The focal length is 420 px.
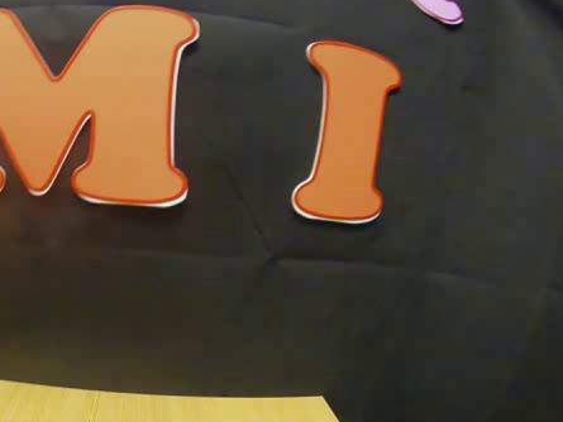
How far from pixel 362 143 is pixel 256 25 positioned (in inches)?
10.08

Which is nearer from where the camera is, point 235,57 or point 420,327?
point 235,57

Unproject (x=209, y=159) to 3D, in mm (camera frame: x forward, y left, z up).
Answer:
(583, 99, 82)

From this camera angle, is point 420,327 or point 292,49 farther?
point 420,327

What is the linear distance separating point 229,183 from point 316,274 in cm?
23.2

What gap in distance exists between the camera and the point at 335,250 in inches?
27.61

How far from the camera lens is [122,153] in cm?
52.3

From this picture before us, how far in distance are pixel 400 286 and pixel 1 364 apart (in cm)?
74.2

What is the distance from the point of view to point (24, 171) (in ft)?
1.53

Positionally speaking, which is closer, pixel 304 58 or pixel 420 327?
pixel 304 58

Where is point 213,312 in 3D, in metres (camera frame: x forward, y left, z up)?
(0.645, 0.106, -0.185)

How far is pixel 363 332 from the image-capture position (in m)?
0.79

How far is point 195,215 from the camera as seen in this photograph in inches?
23.39

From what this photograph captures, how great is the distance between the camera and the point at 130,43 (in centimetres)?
49.9

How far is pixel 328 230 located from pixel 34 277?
1.540 ft

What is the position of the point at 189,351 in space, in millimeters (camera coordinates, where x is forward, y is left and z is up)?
(650, 146, -269)

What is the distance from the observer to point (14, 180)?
469mm

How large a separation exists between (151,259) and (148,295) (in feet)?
0.22

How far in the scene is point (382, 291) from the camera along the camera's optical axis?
0.77 metres

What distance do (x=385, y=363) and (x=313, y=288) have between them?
1.027 ft

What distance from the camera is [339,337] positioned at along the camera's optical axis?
765 mm
